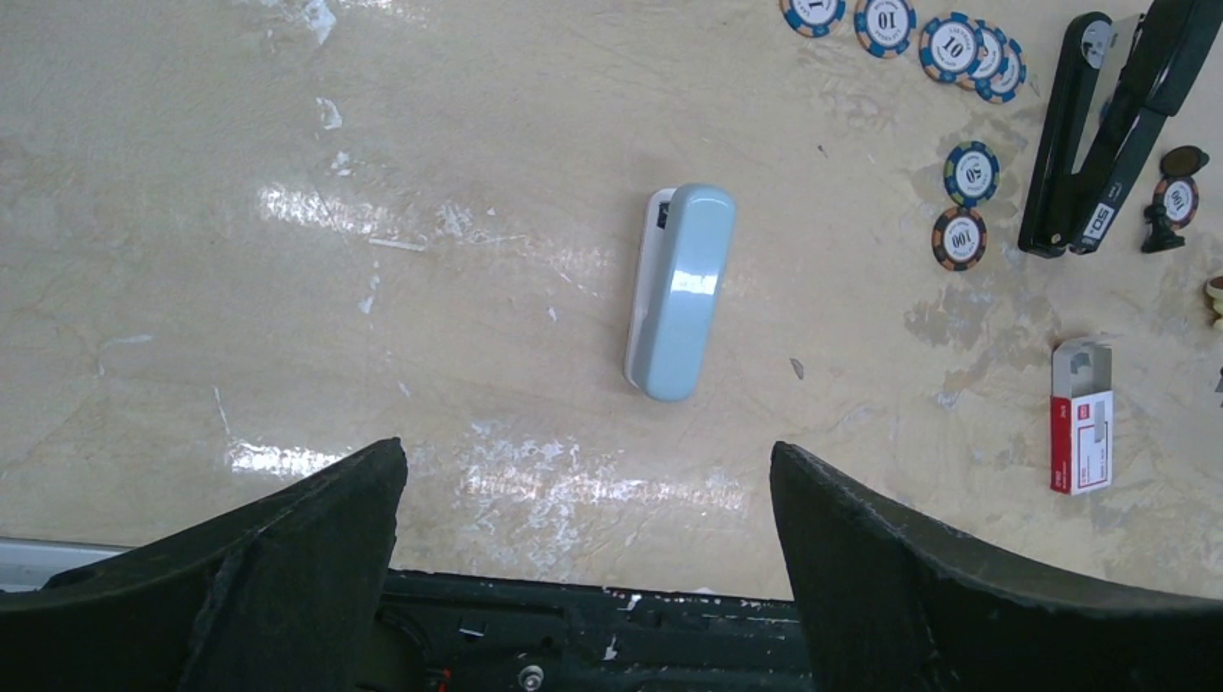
**Question:** Estimate the actual length of the box @ column 1080, row 356. (in centimetres)
**Answer:** 10.4 cm

**Question:** Width across the box @ column 1080, row 356, please. (in centimetres)
**Answer:** 4.2 cm

**Question:** Find the depth of the stapler @ column 1131, row 61. (in centimetres)
**Answer:** 34.9 cm

**Question:** What is the true 3D distance from the box @ column 1080, row 356 to the stapler @ column 1131, row 61 in centimetres?
**Answer:** 18.0 cm

